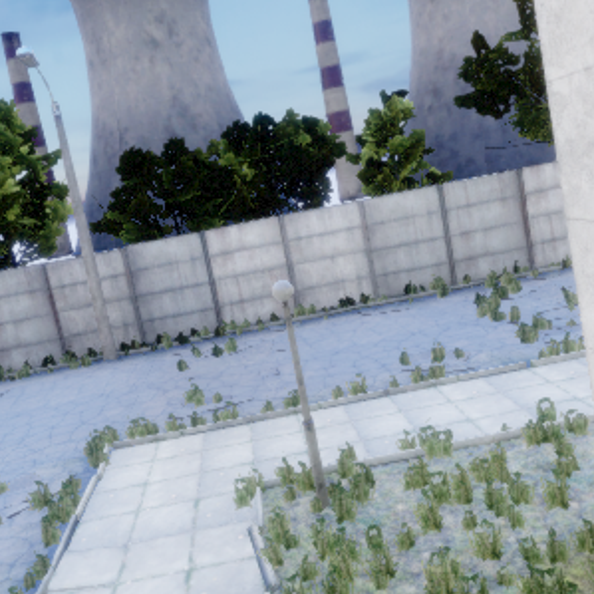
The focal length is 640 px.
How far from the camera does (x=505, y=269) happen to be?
2381 centimetres

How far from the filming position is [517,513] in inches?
336

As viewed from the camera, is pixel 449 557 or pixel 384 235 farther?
pixel 384 235

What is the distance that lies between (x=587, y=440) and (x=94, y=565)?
25.4 feet

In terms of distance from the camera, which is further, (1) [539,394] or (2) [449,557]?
(1) [539,394]

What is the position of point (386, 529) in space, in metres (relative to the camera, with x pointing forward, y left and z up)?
(9.01, -1.16, -3.11)

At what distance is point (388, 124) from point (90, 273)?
14.4 meters

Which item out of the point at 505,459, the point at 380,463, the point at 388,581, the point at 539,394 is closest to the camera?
the point at 388,581

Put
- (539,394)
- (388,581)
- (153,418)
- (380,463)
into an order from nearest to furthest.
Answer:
(388,581)
(380,463)
(539,394)
(153,418)

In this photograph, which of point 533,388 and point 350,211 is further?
point 350,211

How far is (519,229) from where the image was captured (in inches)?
938

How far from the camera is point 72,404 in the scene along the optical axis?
1744 centimetres

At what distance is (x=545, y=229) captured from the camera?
23979 millimetres

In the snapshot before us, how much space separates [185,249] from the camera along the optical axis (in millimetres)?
22717

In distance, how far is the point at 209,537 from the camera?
31.2 ft

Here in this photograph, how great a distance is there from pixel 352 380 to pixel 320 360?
2.20 metres

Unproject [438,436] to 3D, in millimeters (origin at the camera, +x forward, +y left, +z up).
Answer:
(10883, -2260, -2240)

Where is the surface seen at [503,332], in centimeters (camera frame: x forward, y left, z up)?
(1706, -525, -85)

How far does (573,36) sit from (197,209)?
20.8 metres

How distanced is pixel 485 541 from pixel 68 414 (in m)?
11.9

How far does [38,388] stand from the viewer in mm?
19853

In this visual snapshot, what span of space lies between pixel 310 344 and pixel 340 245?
17.5 ft

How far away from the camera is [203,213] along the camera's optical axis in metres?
26.5
